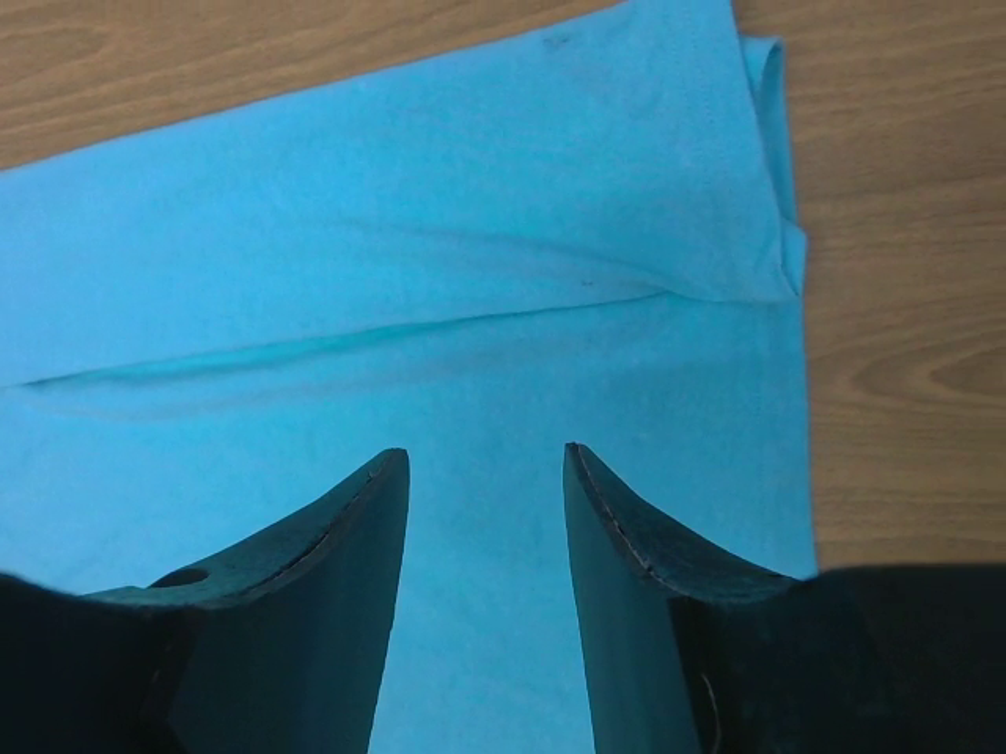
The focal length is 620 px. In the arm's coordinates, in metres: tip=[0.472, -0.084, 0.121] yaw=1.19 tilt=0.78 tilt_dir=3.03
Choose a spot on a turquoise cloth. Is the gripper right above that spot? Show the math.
Turquoise cloth: pixel (491, 255)
Going straight down, the gripper lands at: (552, 404)
Error right in the picture: about -0.021 m
Error up in the picture: about 0.054 m
Picture right, in the arm's axes = (cos(yaw), sin(yaw)) = (cos(1.19), sin(1.19)) = (0.372, 0.928)
Picture up, in the arm's axes = (-sin(yaw), cos(yaw)) = (-0.928, 0.372)
Move = error right * picture right + error up * picture up = -0.021 * (0.372, 0.928) + 0.054 * (-0.928, 0.372) = (-0.058, 0.001) m
Goal = tip + move = (0.472, -0.084) + (-0.058, 0.001) = (0.414, -0.083) m
Distance to move = sqrt((-0.058)^2 + 0.001^2) = 0.058 m
Lined up (within 0.02 m)? 0.058 >= 0.02, so no
